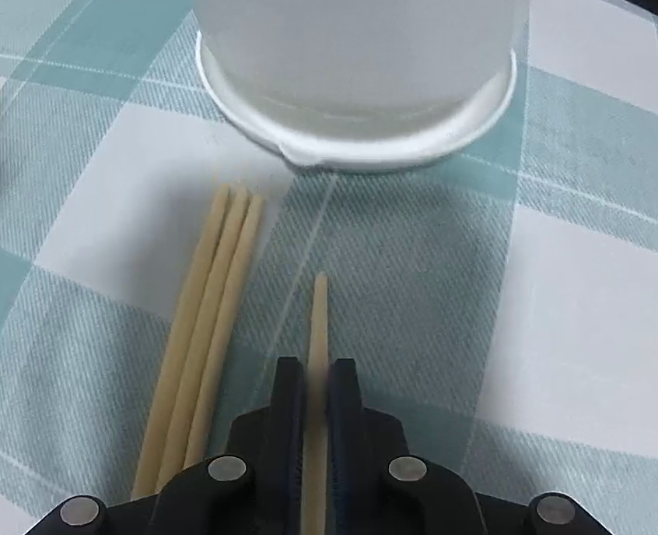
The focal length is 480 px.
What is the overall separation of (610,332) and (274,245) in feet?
0.36

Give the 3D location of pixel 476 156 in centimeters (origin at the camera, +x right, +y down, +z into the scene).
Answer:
(5.0, -3.7, 15.5)

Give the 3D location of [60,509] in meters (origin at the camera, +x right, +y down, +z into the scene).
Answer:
(-0.044, 0.041, 0.064)

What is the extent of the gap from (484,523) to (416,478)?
0.61 inches

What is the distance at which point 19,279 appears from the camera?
0.14 metres

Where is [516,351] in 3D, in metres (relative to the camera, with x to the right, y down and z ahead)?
(0.055, 0.025, 0.131)

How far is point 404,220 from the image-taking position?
14.6 cm

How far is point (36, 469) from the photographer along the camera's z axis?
4.51 inches

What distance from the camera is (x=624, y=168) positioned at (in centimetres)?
15.5

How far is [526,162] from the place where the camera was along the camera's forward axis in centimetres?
15.5

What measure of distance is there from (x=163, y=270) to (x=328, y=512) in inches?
3.32

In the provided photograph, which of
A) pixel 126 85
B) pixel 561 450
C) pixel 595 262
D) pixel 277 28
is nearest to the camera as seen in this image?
pixel 277 28

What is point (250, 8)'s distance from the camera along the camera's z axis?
0.10m

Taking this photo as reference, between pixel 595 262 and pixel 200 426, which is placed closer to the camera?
pixel 200 426

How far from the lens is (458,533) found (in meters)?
0.06

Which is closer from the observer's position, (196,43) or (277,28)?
(277,28)

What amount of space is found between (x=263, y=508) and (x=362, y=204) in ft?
0.32

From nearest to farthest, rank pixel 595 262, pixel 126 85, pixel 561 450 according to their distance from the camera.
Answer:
pixel 561 450 < pixel 595 262 < pixel 126 85

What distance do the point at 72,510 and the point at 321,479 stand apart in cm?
6.8

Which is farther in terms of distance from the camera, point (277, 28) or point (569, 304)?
point (569, 304)

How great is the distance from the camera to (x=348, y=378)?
0.11 m

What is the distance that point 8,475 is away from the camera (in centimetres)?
11.3

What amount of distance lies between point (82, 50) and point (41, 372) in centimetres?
13.8
